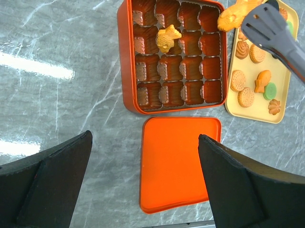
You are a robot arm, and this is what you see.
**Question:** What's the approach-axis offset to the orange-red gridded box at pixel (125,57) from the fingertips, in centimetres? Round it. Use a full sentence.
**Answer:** Only counting the approach direction, the orange-red gridded box at pixel (125,57) is forward of the fingertip plane by 17 cm.

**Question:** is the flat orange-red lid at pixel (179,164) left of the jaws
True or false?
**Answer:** false

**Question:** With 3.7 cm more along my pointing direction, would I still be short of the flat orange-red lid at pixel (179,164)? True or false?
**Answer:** true

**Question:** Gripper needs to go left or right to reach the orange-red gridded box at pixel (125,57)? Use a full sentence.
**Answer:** Compared with the jaws, the orange-red gridded box at pixel (125,57) is off to the left.

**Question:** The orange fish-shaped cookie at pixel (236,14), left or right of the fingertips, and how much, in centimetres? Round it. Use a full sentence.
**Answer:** The off-center distance of the orange fish-shaped cookie at pixel (236,14) from the gripper centerline is 13 cm right.

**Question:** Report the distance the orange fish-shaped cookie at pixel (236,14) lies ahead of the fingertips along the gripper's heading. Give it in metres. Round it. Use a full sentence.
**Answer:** The gripper's remaining advance to be level with the orange fish-shaped cookie at pixel (236,14) is 0.22 m.

